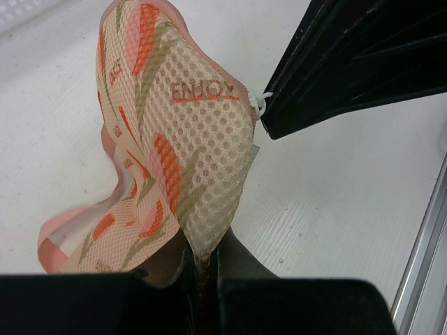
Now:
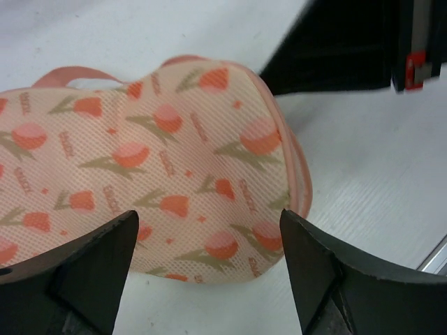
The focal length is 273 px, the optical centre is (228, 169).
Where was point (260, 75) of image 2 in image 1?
moved
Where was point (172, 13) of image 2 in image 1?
hidden
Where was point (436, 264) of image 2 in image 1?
[411, 274]
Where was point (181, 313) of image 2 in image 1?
out of view
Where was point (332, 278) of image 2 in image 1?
on the gripper
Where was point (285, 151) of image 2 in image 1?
moved
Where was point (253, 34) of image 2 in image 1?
hidden
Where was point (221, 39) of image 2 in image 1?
hidden
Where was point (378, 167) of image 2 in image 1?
[344, 198]
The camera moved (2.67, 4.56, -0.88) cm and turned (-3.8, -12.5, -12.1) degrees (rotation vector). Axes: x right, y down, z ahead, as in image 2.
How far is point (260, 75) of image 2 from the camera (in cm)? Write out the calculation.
In image 1: it moved, so can't triangulate
Estimated depth ≈ 17.5 cm
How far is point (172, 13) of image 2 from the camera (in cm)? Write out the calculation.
In image 1: hidden, so can't triangulate
Estimated depth ≈ 30.7 cm
